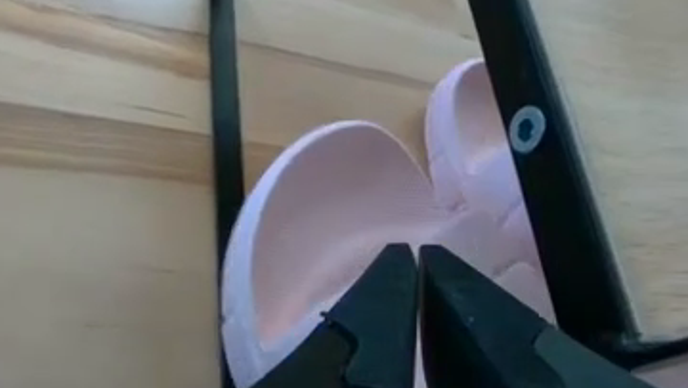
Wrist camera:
Query: Which has the lower depth value, the spot at (350, 104) or the spot at (129, 272)?
Result: The spot at (129, 272).
Query: I need to know which is nearer the camera, the spot at (29, 18) or the spot at (16, 379).
Result: The spot at (16, 379).
Query: I want the one farther from the camera, the spot at (23, 241) or the spot at (205, 159).
Result: The spot at (205, 159).
Query: distance from camera to the spot at (115, 119) in millimeters?
Result: Approximately 221 mm.
Query: Could you tell me how far apart the spot at (350, 104) and the spot at (129, 272) really are in millimeters?
Result: Approximately 131 mm.
